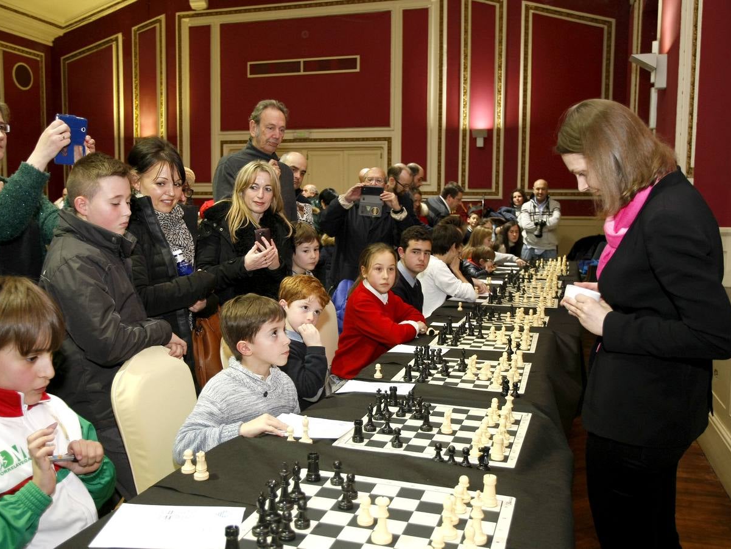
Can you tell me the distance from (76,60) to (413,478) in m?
12.4

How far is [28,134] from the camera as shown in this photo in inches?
448

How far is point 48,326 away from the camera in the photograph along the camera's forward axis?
5.02 feet

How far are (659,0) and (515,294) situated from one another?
4.37 metres

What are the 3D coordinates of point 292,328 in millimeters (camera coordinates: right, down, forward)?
(-292, 216, 2621)

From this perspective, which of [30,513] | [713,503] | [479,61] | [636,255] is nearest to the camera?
[30,513]

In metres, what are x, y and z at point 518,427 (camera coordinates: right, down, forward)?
(0.44, 0.44, 1.88)

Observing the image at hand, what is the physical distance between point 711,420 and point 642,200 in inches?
107

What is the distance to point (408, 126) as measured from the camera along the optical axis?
1020cm

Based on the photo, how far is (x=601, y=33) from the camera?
9.57 meters

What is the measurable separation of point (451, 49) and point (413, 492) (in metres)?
9.32

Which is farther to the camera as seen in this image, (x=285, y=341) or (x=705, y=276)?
(x=285, y=341)

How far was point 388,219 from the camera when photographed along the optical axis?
4.70 meters

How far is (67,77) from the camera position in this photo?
11960 millimetres

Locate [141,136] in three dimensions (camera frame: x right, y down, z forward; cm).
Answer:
(-399, -245, 1159)

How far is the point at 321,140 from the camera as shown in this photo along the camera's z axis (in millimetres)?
10632

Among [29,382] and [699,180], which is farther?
[699,180]

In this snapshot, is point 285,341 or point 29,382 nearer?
point 29,382

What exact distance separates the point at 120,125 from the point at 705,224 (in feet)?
38.3

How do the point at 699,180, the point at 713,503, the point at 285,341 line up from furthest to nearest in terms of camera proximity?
the point at 699,180 > the point at 713,503 > the point at 285,341

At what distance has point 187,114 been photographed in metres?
11.1

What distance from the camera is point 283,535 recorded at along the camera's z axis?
4.03 ft

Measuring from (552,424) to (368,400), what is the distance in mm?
584
